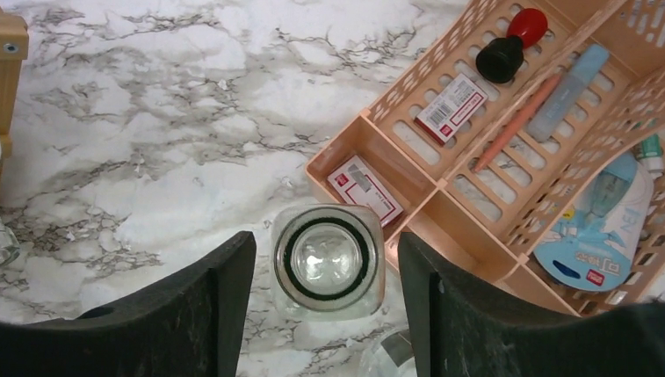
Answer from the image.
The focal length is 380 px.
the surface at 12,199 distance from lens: 14.6 inches.
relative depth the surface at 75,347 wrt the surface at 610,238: -10.7 inches.
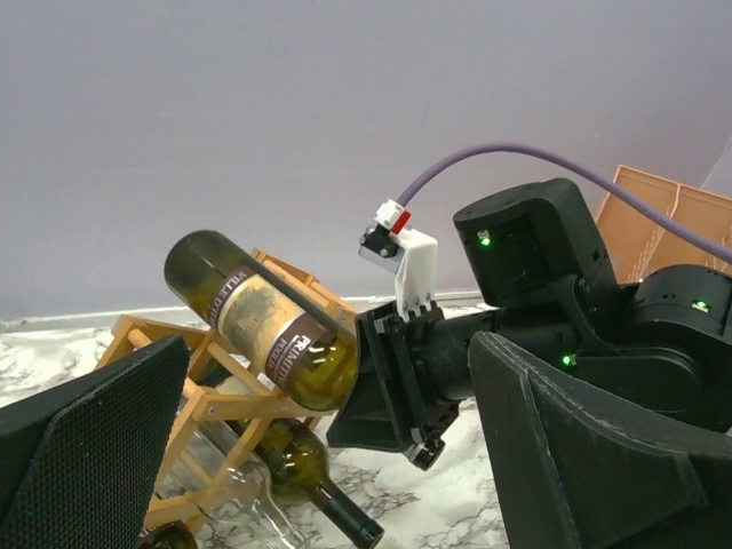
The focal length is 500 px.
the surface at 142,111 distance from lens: 23.2 inches.
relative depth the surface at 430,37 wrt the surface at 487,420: 18.7 inches.
